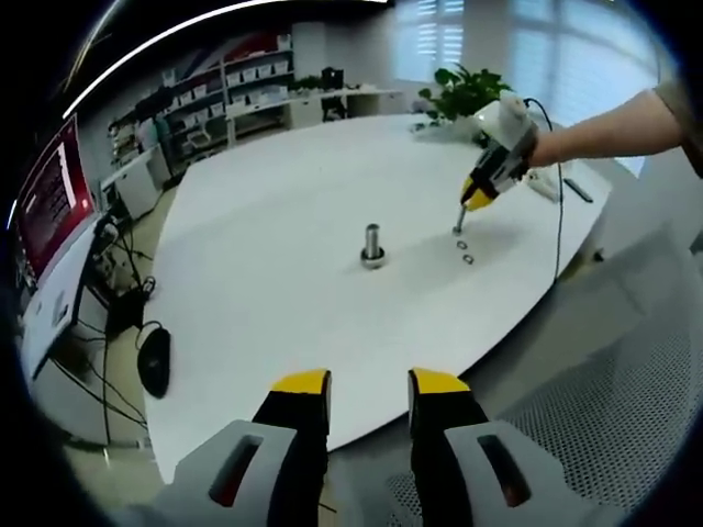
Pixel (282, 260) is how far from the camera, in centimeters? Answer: Depth: 37 cm.
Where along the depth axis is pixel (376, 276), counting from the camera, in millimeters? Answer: 342 mm from the camera.
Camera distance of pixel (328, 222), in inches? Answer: That's 17 in.
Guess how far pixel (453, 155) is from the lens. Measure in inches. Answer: Pixel (453, 155) sits about 28 in away.
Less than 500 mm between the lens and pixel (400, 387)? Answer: Yes
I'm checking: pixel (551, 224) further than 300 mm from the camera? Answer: Yes
